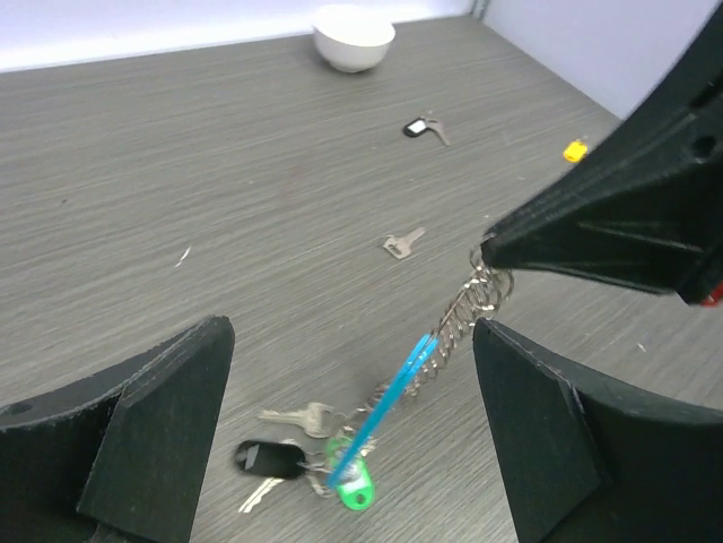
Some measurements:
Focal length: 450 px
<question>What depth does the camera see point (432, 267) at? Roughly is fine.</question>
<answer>approximately 42cm</answer>
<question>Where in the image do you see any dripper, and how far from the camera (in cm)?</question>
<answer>no dripper in view</answer>
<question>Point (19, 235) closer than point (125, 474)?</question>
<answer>no</answer>
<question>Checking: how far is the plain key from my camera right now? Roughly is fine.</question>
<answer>approximately 43cm</answer>
